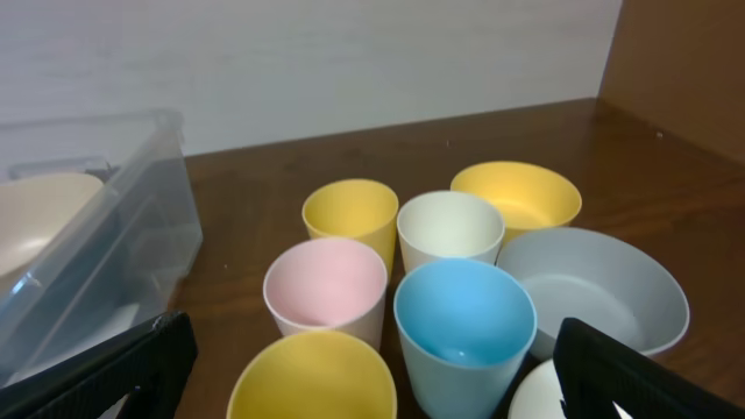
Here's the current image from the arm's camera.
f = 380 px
Which of the image's two halves, right or left, should you print if you want the part of the container near x=94, y=285 out of the print? Format: JSON
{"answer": "right"}
Suppose the frame were flipped horizontally; would the blue cup near x=463, y=310 then be leftward of the yellow cup near x=317, y=377? Format: JSON
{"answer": "yes"}
If the two vertical halves of the frame changed places, would the part of the container near x=94, y=285 be found to the right of the centre line? Format: JSON
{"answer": "yes"}
